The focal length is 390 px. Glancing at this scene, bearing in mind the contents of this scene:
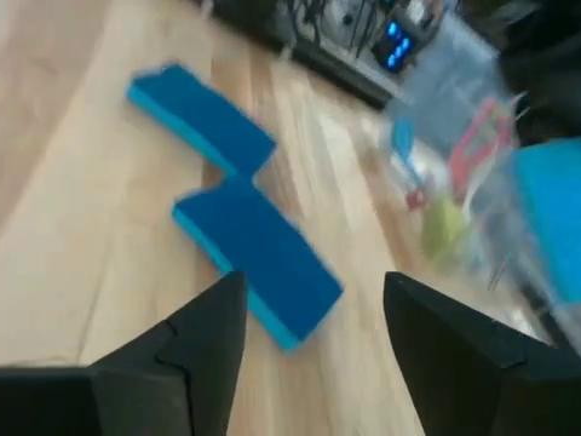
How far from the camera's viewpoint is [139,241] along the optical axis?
0.618ft

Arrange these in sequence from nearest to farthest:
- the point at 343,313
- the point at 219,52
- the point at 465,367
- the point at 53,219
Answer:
the point at 465,367
the point at 53,219
the point at 343,313
the point at 219,52

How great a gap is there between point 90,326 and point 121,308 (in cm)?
1.5

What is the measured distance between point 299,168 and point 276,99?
0.08 meters

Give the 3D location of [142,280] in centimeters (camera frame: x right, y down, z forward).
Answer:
(-6.8, 2.9, 17.8)

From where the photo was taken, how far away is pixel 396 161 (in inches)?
16.76

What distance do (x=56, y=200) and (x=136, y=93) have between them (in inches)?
3.75

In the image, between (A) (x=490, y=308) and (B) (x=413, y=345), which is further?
(A) (x=490, y=308)

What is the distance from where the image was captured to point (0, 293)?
141mm

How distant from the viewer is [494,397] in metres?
0.06

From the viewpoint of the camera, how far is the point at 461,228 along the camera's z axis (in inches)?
14.71

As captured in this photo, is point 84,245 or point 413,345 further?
point 84,245

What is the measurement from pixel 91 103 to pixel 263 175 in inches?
4.58

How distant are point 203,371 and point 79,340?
109 millimetres

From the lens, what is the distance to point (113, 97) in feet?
0.77

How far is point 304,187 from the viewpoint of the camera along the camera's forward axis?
29.8 centimetres

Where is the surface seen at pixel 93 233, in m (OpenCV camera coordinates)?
(-0.091, 0.007, 0.177)

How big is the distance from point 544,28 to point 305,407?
20.2 cm

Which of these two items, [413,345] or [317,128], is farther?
[317,128]

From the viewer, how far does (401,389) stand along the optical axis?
23.7cm

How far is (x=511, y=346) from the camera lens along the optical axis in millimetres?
65

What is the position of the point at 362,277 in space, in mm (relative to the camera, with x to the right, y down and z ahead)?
(50, 42, 277)

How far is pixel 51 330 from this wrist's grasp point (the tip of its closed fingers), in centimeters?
10.7

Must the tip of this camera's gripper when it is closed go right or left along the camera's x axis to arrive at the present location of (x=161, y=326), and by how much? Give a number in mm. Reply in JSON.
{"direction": "left", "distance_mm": 31}

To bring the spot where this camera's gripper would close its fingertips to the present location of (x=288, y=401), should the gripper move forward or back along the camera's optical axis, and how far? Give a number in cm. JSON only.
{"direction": "forward", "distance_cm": 7.9}

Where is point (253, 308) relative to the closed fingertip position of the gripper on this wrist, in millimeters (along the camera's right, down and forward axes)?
(-26, 27, 92)

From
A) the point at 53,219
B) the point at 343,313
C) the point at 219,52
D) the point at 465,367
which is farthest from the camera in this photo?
the point at 219,52
